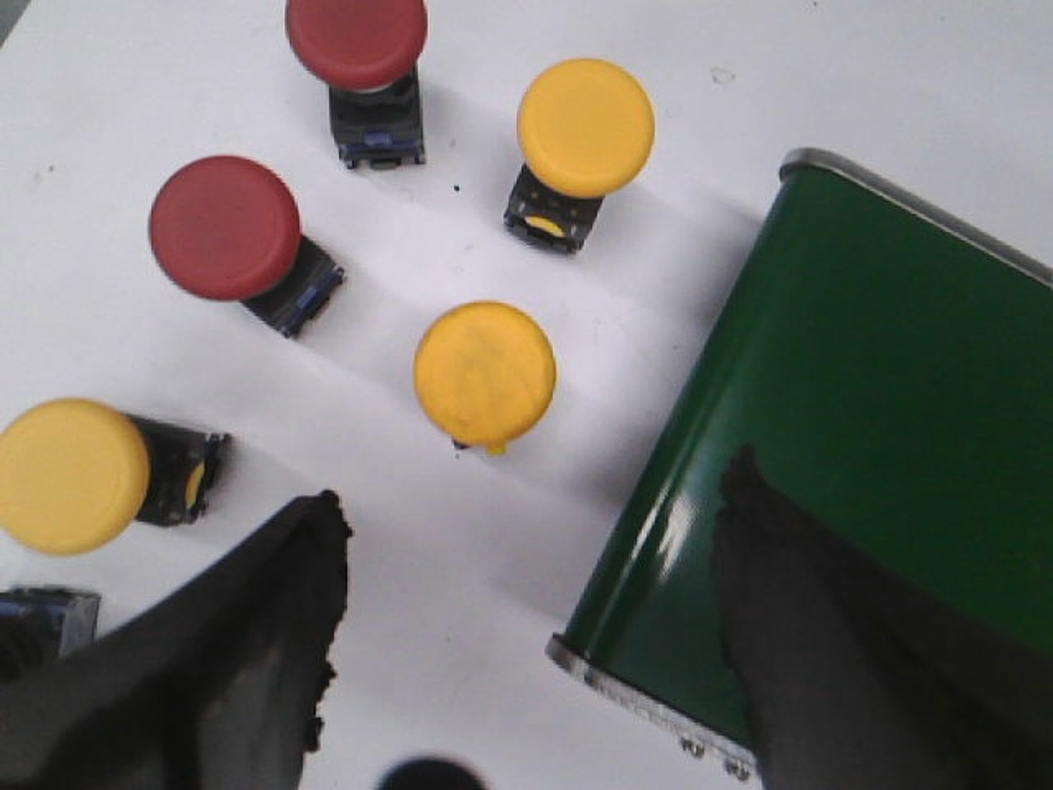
1. With the yellow button at <586, 116> as the reference, is the red button at <224, 218> to its left or right in the image?
left
2. Does the red button at <224, 218> have a width larger than 7cm?
no
3. Is the yellow button at <586, 116> under 2cm across?
no
